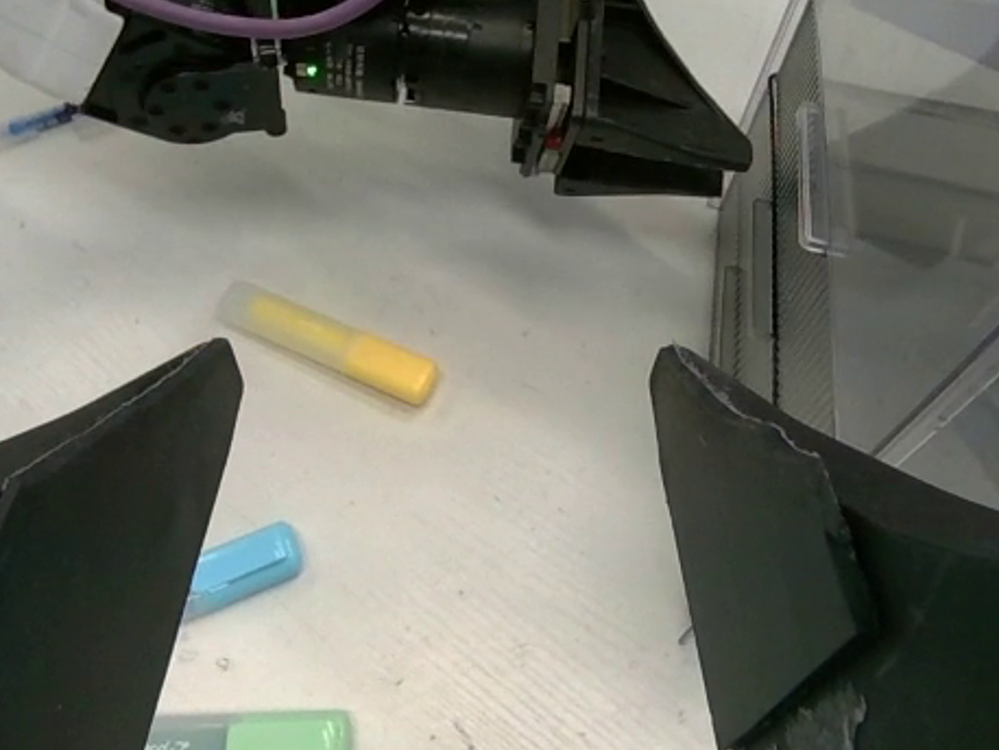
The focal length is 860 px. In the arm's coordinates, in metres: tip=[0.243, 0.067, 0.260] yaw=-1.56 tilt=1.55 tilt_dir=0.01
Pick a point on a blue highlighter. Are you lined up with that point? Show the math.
Blue highlighter: pixel (258, 561)
Where the gripper would land, going straight down: (426, 684)
Gap right in the image ≈ -0.072 m
Gap up in the image ≈ 0.043 m
Image right, in the arm's axes = (cos(yaw), sin(yaw)) = (cos(-1.56), sin(-1.56)) = (0.011, -1.000)
Image up, in the arm's axes = (-sin(yaw), cos(yaw)) = (1.000, 0.011)
Move = gap right * image right + gap up * image up = -0.072 * (0.011, -1.000) + 0.043 * (1.000, 0.011) = (0.042, 0.072) m
Goal = tip + move = (0.243, 0.067) + (0.042, 0.072) = (0.285, 0.139) m
Distance to move = sqrt(0.042^2 + 0.072^2) = 0.083 m
Lined up (within 0.02 m)? 0.083 >= 0.02, so no
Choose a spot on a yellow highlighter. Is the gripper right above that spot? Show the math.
Yellow highlighter: pixel (380, 365)
Where the gripper would land, going straight down: (426, 684)
Gap right in the image ≈ -0.029 m
Gap up in the image ≈ 0.137 m
Image right, in the arm's axes = (cos(yaw), sin(yaw)) = (cos(-1.56), sin(-1.56)) = (0.011, -1.000)
Image up, in the arm's axes = (-sin(yaw), cos(yaw)) = (1.000, 0.011)
Move = gap right * image right + gap up * image up = -0.029 * (0.011, -1.000) + 0.137 * (1.000, 0.011) = (0.137, 0.031) m
Goal = tip + move = (0.243, 0.067) + (0.137, 0.031) = (0.380, 0.098) m
Distance to move = sqrt(0.137^2 + 0.031^2) = 0.140 m
Lined up (within 0.02 m)? 0.140 >= 0.02, so no
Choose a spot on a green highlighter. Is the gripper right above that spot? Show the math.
Green highlighter: pixel (265, 746)
Where the gripper would land, going straight down: (426, 684)
Gap right in the image ≈ -0.061 m
Gap up in the image ≈ -0.023 m
Image right, in the arm's axes = (cos(yaw), sin(yaw)) = (cos(-1.56), sin(-1.56)) = (0.011, -1.000)
Image up, in the arm's axes = (-sin(yaw), cos(yaw)) = (1.000, 0.011)
Move = gap right * image right + gap up * image up = -0.061 * (0.011, -1.000) + (-0.023) * (1.000, 0.011) = (-0.024, 0.061) m
Goal = tip + move = (0.243, 0.067) + (-0.024, 0.061) = (0.219, 0.128) m
Distance to move = sqrt((-0.024)^2 + 0.061^2) = 0.066 m
Lined up (within 0.02 m)? 0.066 >= 0.02, so no
